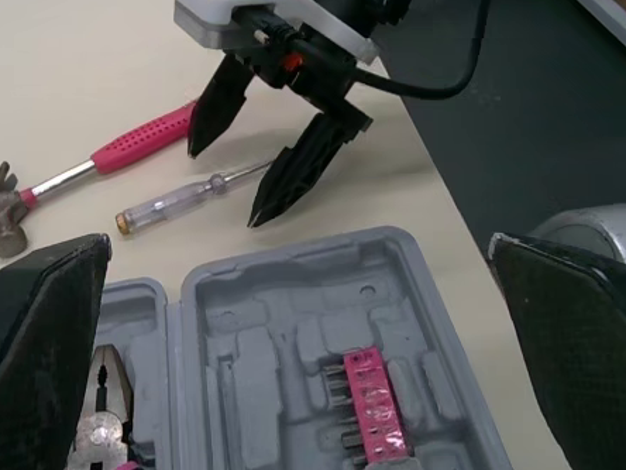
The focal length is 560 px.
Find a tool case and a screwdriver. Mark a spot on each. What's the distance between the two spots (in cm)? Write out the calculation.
Tool case: pixel (238, 421), depth ≈ 23.2 cm
Screwdriver: pixel (172, 203), depth ≈ 34.6 cm
Offset across the image ≈ 10.0 cm
Depth offset = 34.6 - 23.2 = 11.4 cm
Straight-line distance = √(offset across the image² + depth offset²) = √(10.0² + 11.4²) = 15.2 cm
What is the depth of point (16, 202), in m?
0.354
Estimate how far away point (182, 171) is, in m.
0.369
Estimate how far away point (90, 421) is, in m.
0.241
